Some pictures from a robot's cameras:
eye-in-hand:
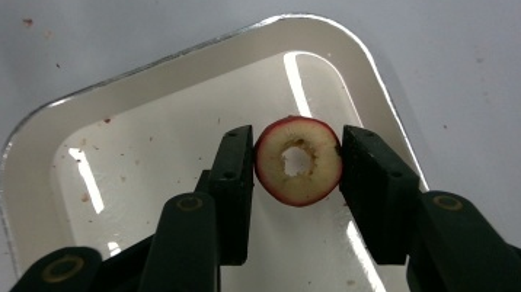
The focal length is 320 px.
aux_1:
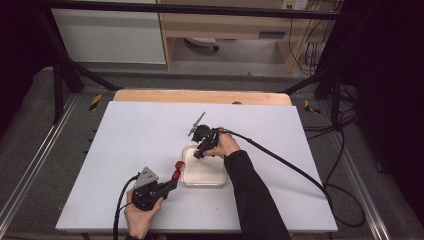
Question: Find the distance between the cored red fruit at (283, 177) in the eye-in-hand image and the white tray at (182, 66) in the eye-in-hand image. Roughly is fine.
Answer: ~3 inches

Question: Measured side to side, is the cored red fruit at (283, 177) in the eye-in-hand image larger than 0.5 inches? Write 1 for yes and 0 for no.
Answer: 1

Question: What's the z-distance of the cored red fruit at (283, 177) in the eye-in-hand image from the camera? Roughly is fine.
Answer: ~3 inches

